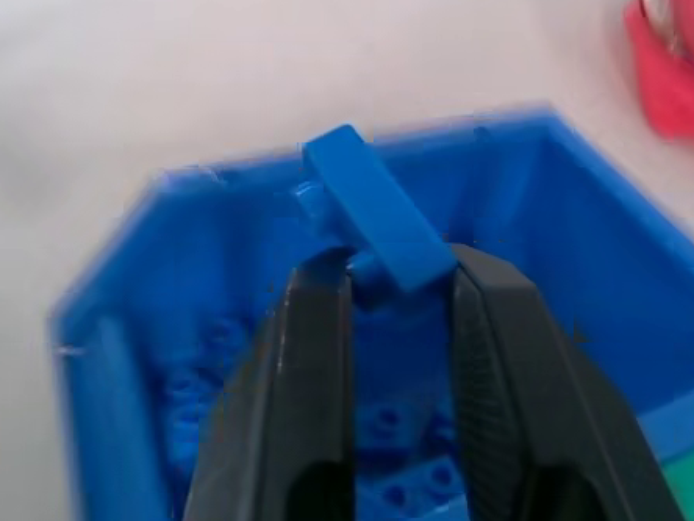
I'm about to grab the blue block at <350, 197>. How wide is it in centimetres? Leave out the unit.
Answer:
1.3
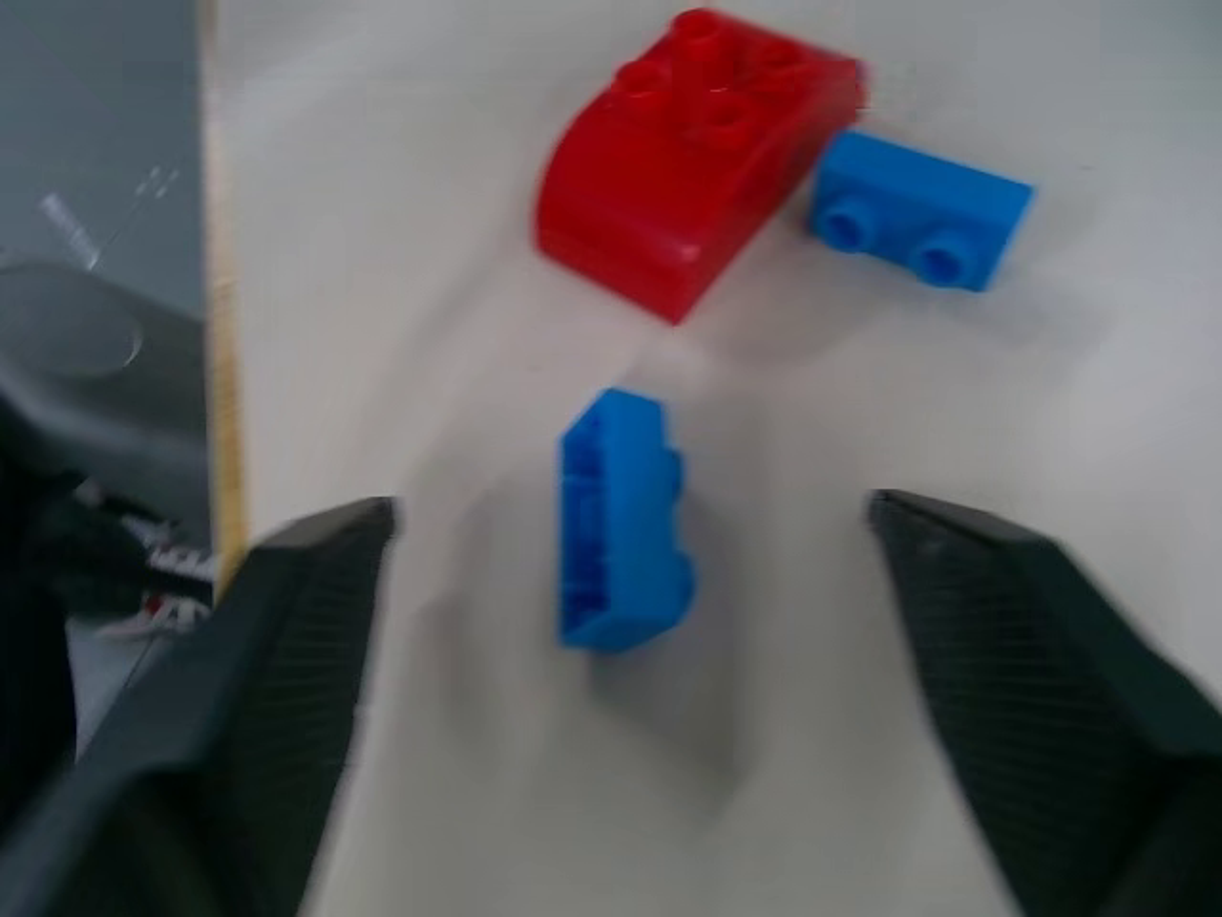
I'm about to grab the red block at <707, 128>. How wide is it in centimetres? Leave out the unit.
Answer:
3.3
